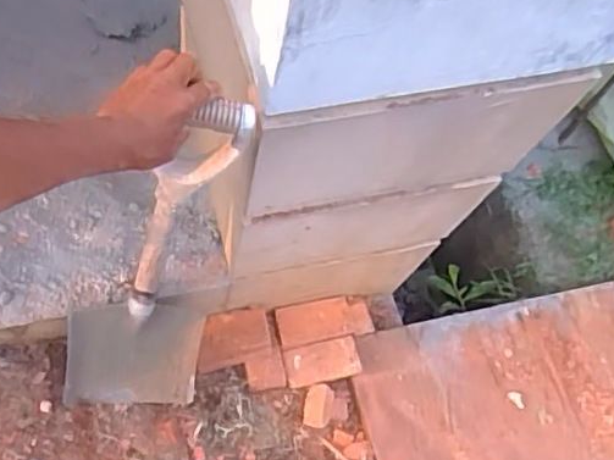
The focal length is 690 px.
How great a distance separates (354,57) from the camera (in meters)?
0.64

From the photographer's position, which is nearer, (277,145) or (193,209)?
(277,145)

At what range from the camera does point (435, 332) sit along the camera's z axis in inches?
59.57

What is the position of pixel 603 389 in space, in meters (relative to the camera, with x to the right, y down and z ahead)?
(0.598, 0.326, 1.498)

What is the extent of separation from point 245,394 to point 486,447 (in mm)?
491

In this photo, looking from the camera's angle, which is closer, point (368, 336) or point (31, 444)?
point (31, 444)

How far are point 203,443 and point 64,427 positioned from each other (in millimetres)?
268

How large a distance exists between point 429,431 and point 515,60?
92.5cm

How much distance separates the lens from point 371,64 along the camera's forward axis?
65.7 cm

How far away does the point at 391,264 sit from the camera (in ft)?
4.38

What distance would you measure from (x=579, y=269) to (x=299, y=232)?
2.746ft

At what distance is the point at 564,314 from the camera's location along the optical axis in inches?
61.04

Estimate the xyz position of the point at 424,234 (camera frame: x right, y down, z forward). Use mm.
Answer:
(195, 8, 1206)

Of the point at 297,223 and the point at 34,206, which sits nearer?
the point at 297,223

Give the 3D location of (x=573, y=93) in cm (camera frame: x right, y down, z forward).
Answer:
(29.4, -15.3, 81.8)

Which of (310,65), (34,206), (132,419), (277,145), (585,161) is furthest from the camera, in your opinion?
(585,161)

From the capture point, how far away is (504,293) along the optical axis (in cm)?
163.4

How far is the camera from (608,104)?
156.4 cm

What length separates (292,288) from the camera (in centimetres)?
131.3

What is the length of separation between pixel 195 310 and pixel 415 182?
0.43 m

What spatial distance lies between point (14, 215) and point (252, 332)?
1.619ft

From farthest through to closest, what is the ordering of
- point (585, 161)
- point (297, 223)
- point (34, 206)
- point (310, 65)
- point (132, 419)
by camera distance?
point (585, 161)
point (132, 419)
point (34, 206)
point (297, 223)
point (310, 65)

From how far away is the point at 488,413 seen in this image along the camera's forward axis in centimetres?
146.9
